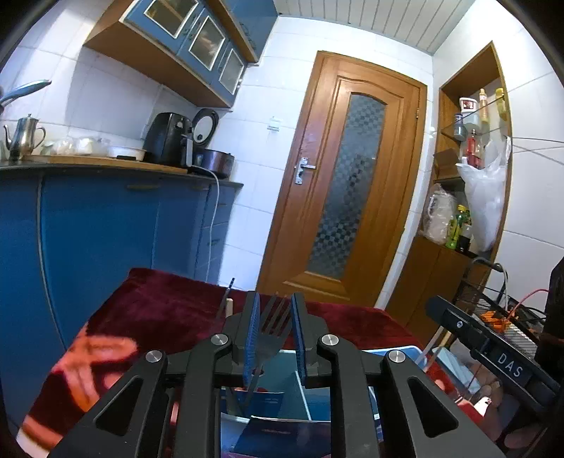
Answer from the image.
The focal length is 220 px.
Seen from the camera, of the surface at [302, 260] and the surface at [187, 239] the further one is the surface at [302, 260].
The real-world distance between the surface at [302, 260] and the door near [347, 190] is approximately 0.54 metres.
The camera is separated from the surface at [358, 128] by 1.22 metres.
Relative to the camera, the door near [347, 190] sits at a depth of 1.31 metres.
